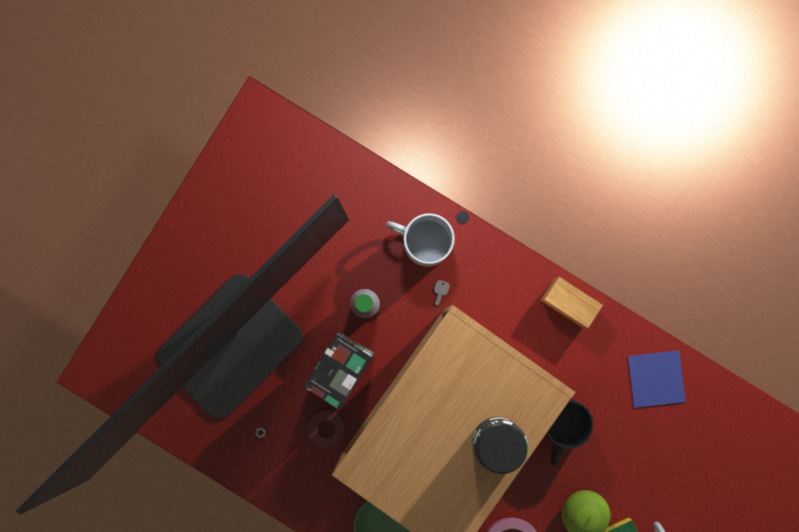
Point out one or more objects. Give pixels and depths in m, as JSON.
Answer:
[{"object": "block", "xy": [571, 302], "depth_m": 2.126}, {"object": "box", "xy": [339, 370], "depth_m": 2.012}]

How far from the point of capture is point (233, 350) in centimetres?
217.7

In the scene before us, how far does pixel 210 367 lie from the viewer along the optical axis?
7.138 ft

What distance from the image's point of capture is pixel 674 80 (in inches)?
111.71

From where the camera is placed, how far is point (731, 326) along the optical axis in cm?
281.2

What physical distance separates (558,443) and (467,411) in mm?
312

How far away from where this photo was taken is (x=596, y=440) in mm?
2180

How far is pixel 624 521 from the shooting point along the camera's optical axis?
215.5cm

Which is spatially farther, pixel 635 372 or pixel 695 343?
pixel 695 343

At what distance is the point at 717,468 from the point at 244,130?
102.7 cm

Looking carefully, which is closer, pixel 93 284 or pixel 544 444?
pixel 544 444

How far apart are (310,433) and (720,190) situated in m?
1.201

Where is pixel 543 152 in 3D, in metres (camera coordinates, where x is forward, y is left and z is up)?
(2.830, -0.327, 0.259)

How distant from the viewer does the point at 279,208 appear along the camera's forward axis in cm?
219.9

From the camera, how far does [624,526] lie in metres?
2.139

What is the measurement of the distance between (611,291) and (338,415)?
901mm

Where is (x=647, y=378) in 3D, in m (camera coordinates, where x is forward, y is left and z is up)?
(2.181, -0.437, -0.198)

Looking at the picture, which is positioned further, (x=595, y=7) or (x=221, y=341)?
(x=595, y=7)
